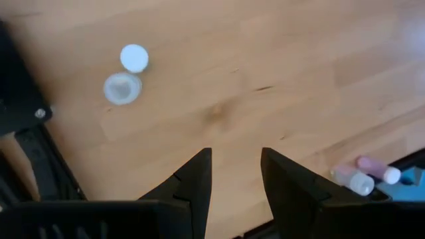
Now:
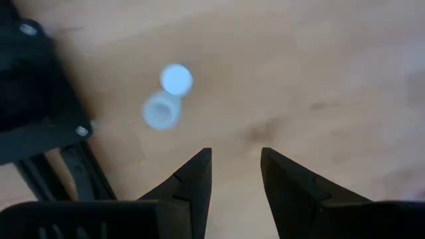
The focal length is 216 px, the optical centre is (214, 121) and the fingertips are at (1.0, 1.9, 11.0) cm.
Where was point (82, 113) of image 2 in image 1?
[40, 97]
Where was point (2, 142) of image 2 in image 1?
out of view
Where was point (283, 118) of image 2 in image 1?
[235, 99]
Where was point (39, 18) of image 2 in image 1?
out of view
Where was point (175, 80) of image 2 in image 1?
[134, 58]
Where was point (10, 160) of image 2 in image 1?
out of view
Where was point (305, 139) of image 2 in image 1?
[256, 118]
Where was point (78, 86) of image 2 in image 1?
[35, 71]
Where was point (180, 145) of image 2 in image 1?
[142, 127]
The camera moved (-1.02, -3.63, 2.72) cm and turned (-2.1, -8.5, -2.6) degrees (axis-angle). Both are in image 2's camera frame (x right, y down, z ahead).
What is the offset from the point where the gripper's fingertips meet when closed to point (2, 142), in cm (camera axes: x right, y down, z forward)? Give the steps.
Same point in image 1: out of view, so can't triangulate
Depth ≈ 21.4 cm
Right of the camera ≈ -21.3 cm
Down from the camera ≈ 2.1 cm
Offset = (right, down, depth) - fingertips = (-21.3, 2.1, 21.4) - (1.0, 1.9, 11.0) = (-22.3, 0.2, 10.4) cm
Between the fingers? no
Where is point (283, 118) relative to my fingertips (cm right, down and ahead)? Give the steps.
Same point in image 1: (235, 99)
Lens distortion: small
Corrected for the turn = (235, 99) rotated by (2.1, 8.5, 2.6) degrees = (269, 92)
Parallax in y = 92 - 118 = -26 px
Pixels from centre = 92 - 121 = -29 px
Depth = (focal length × move down - pixels from centre × move ahead) / parallax = (216 × (-3.63) - (-29) × 2.72) / (-26) = (-784.08 - (-78.88)) / (-26) = -705.2 / (-26) = 27.1 cm
Right of the camera = (x - centre x) × depth / focal length = (283 - 214) × 27.1 / 216 = 8.7 cm
Down from the camera = (y - centre y) × depth / focal length = (118 - 121) × 27.1 / 216 = -0.4 cm
Offset = (right, down, depth) - fingertips = (8.7, -0.4, 27.1) - (1.0, 1.9, 11.0) = (7.7, -2.3, 16.1) cm
Between the fingers? no
